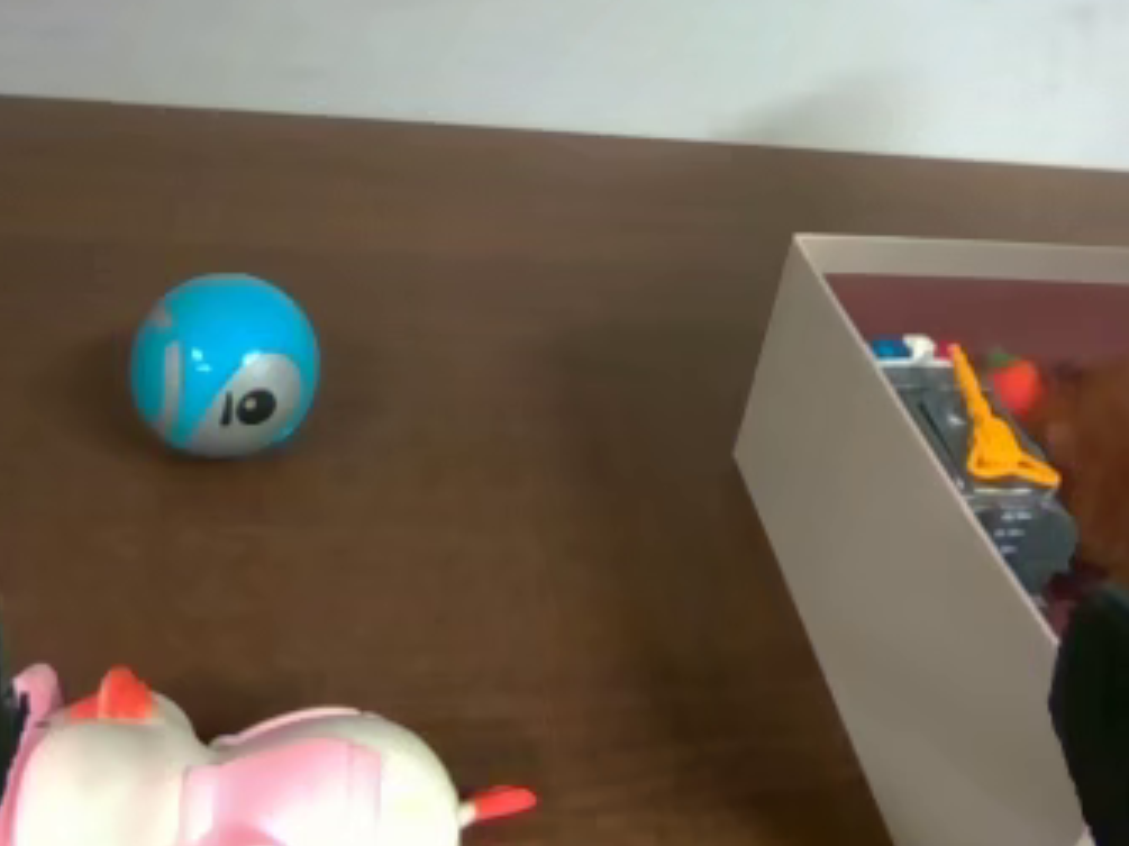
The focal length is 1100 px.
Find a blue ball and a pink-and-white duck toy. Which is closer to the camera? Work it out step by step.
Blue ball: pixel (224, 348), depth ≈ 33.2 cm
Pink-and-white duck toy: pixel (315, 793), depth ≈ 21.0 cm
Compare the depths: 21.0 < 33.2
Closer to the camera: pink-and-white duck toy
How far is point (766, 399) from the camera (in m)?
0.365
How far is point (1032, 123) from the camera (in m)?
0.669
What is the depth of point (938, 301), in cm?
35.9
